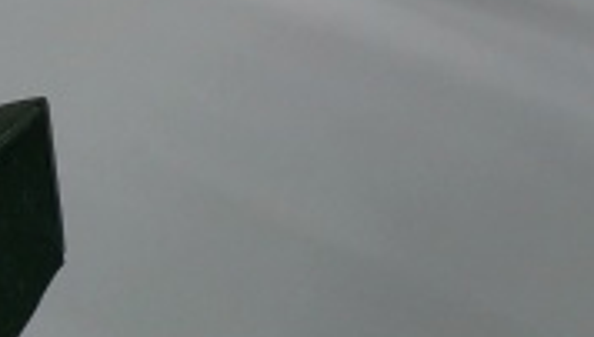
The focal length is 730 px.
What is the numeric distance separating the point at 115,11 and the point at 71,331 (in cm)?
8.9

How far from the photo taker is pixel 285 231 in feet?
0.549

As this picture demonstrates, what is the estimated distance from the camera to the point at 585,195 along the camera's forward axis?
0.576ft

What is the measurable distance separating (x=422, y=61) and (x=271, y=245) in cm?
6.7

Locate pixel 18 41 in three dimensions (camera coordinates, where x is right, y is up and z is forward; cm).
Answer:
(-7.4, 3.4, 19.2)

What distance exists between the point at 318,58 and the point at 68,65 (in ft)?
0.215

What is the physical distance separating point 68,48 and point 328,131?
0.073 meters

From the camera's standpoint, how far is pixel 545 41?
0.201 meters

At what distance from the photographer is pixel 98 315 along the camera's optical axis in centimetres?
15.6

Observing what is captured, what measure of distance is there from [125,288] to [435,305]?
6.6 centimetres

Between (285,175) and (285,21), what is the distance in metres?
0.049

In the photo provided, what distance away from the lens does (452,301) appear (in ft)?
0.527

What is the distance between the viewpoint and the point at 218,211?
169mm

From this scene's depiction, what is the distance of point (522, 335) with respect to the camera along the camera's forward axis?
0.157 metres

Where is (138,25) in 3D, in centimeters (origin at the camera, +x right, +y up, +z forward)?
(-4.3, 4.0, 19.7)

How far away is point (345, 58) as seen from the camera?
19.4cm

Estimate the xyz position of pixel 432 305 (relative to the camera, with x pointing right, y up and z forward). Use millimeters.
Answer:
(29, -29, 160)

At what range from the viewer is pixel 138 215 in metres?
0.168
